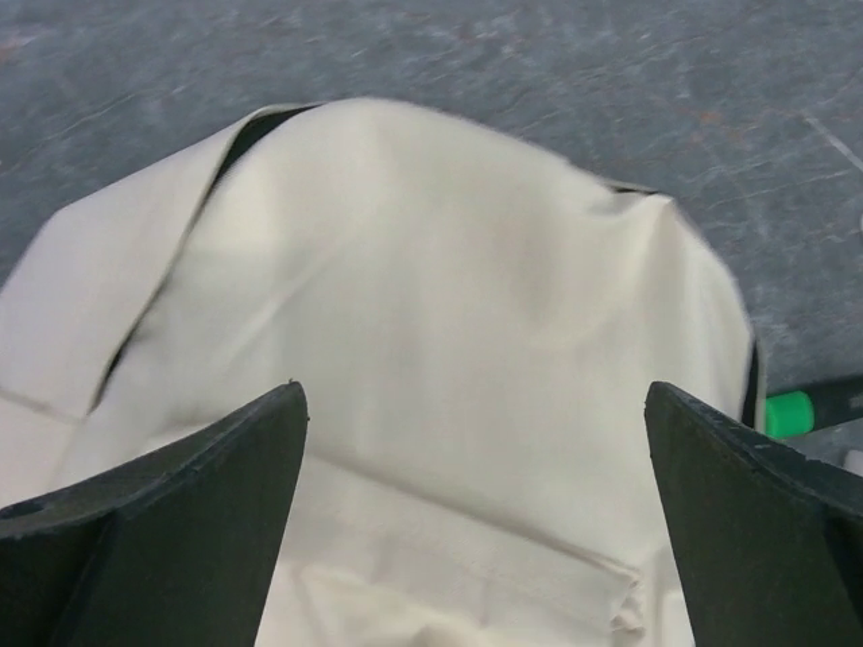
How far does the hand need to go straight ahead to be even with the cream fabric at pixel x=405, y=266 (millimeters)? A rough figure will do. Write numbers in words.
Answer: one hundred millimetres
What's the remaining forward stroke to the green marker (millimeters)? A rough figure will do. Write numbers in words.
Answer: one hundred eight millimetres
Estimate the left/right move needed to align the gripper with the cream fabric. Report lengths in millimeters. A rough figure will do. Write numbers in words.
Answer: thirty-one millimetres left
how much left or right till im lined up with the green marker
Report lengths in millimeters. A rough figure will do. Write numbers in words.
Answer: two hundred five millimetres right
